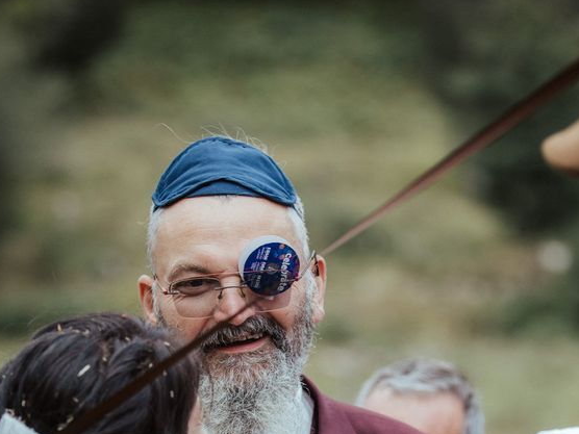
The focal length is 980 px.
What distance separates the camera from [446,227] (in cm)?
1240

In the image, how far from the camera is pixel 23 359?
163cm

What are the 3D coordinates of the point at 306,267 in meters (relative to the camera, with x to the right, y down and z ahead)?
(0.04, 0.12, 2.31)

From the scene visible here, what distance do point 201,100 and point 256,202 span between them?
1214 centimetres

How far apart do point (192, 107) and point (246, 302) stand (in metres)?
12.2

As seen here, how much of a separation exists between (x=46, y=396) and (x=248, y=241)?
2.41 feet

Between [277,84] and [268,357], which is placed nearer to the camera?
[268,357]

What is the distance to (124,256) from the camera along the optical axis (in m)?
11.8

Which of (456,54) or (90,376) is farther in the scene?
(456,54)

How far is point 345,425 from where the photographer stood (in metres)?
2.20

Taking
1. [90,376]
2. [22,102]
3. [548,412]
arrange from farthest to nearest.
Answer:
[22,102]
[548,412]
[90,376]

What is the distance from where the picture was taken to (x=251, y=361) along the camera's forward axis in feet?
7.21

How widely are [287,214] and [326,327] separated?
875 centimetres

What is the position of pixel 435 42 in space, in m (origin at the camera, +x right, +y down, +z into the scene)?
(2.05, -2.45, 13.78)

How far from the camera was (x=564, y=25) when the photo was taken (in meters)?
11.8

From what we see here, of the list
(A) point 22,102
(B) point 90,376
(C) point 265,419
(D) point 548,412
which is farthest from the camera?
(A) point 22,102

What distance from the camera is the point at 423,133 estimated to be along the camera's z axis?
44.5ft

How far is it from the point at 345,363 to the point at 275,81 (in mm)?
5949

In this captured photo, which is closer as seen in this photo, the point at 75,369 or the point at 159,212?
the point at 75,369

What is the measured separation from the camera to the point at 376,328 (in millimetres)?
10896

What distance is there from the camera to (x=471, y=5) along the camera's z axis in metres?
12.7

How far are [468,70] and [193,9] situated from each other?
5.55 m

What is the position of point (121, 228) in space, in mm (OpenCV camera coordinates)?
(-2094, 143, 12285)
